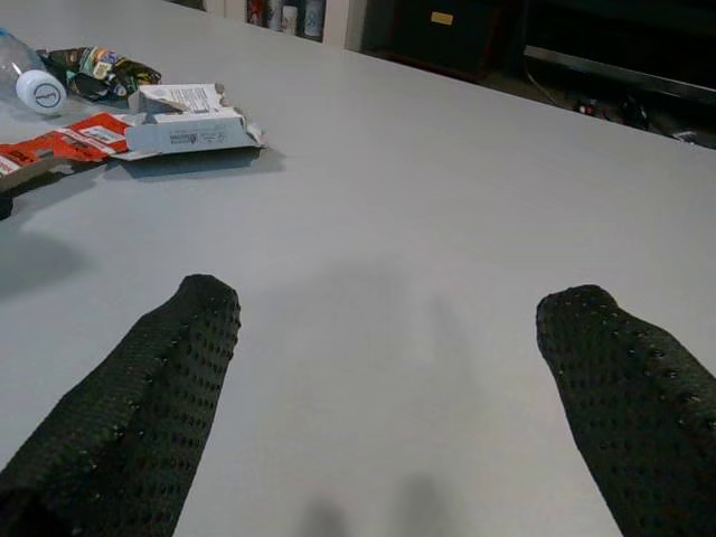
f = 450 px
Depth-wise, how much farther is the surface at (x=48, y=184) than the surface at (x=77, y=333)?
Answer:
8.4 centimetres
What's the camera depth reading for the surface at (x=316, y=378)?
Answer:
19.4 centimetres
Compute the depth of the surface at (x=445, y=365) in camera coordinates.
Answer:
21.0 centimetres
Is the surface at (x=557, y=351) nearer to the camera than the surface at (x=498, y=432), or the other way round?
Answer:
the surface at (x=557, y=351)
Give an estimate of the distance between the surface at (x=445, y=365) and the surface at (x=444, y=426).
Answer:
3.3 centimetres
